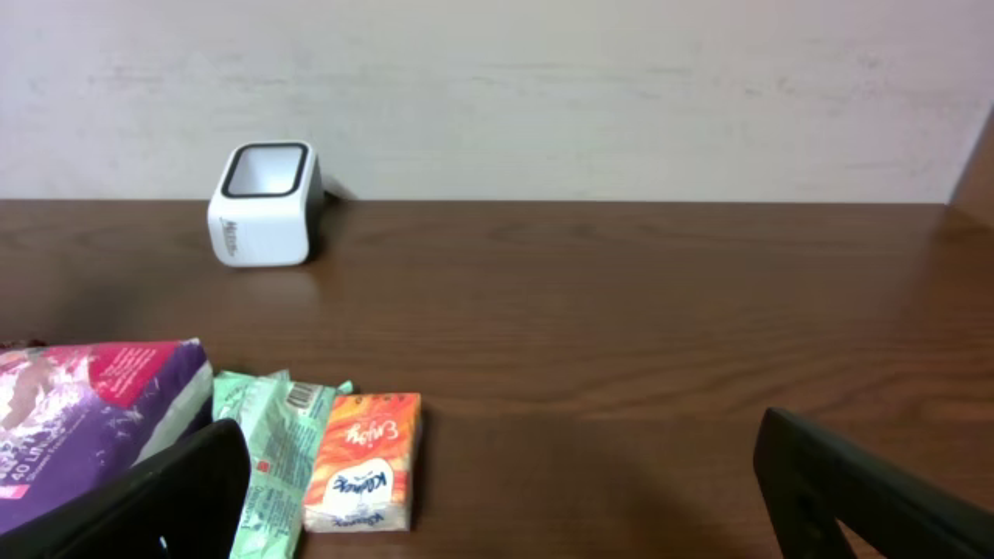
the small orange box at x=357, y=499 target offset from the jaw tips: left 6.5 centimeters, then down 12.5 centimeters, then forward 10.2 centimeters
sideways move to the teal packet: left 12.1 centimeters
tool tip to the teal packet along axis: 15.3 centimeters
